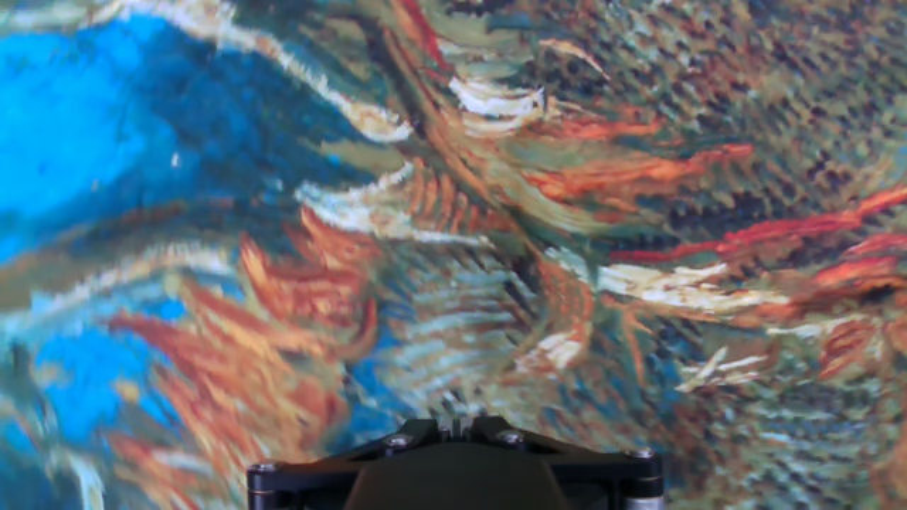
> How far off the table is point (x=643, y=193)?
about 0 millimeters
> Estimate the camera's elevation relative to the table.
about 296 millimeters
